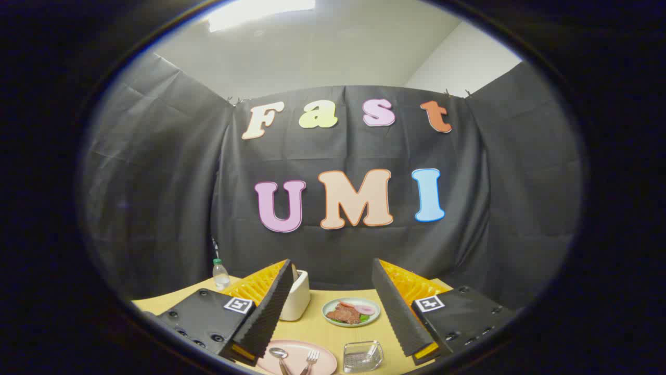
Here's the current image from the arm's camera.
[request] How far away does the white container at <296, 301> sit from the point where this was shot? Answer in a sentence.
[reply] The distance between the lens and the white container at <296, 301> is 41.7 cm.
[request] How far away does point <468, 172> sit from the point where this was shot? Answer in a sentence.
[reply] The distance between the lens and point <468, 172> is 72.2 cm.
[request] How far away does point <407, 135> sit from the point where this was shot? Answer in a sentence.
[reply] The distance between the lens and point <407, 135> is 83.2 cm.
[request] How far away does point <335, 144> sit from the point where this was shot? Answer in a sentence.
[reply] The distance between the lens and point <335, 144> is 86.9 cm.
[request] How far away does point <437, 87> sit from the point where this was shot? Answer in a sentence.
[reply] The distance between the lens and point <437, 87> is 90.0 cm.
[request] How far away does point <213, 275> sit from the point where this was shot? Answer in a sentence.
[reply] The distance between the lens and point <213, 275> is 42.5 cm.
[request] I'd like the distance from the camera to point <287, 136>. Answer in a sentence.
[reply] From where the picture was taken, point <287, 136> is about 90.9 cm away.
